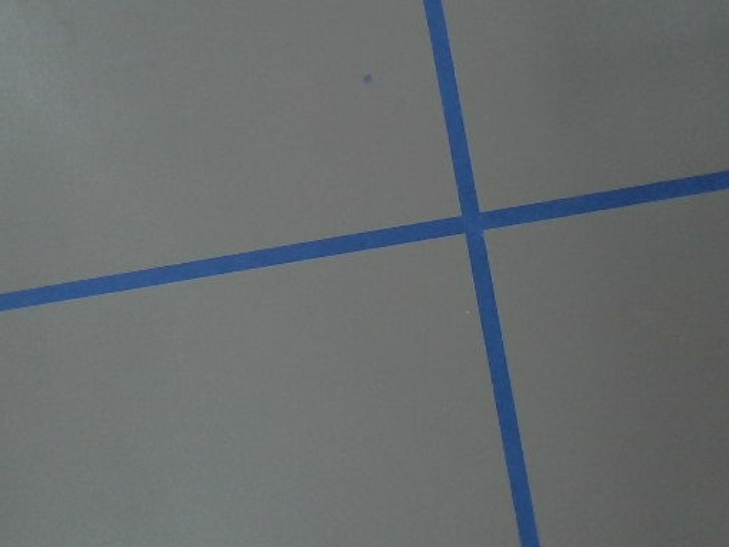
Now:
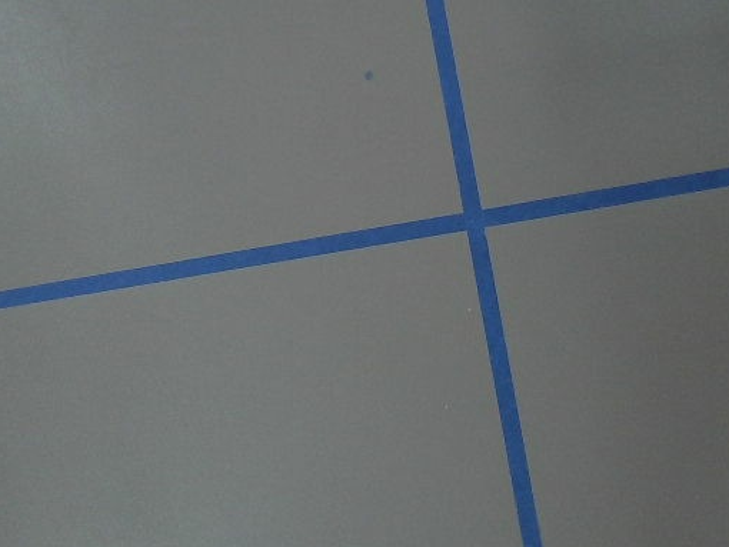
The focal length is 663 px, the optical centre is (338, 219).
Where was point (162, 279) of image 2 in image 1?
[162, 281]
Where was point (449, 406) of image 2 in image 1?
[448, 408]
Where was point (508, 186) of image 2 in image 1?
[506, 189]
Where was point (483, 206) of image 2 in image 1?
[482, 209]
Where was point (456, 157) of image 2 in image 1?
[455, 160]
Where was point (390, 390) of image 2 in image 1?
[389, 392]
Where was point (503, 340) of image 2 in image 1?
[502, 342]
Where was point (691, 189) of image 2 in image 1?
[688, 192]
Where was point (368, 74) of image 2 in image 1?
[367, 78]
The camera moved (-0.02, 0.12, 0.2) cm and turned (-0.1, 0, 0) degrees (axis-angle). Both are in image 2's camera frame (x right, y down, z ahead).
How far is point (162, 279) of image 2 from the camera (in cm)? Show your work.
Match in image 1: (162, 281)
Lens distortion: small
With the camera's turn undone = (162, 281) rotated by (0.1, 0, 0) degrees = (162, 280)
Parallax in y = 280 − 279 = 1 px, too small to triangulate
Estimated depth ≈ 38.6 cm
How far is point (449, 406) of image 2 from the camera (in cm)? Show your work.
Match in image 1: (448, 408)
Lens distortion: small
With the camera's turn undone = (448, 408) rotated by (0.1, 0, 0) degrees = (448, 407)
Parallax in x = 448 − 449 = -1 px, too small to triangulate
Estimated depth ≈ 37.2 cm
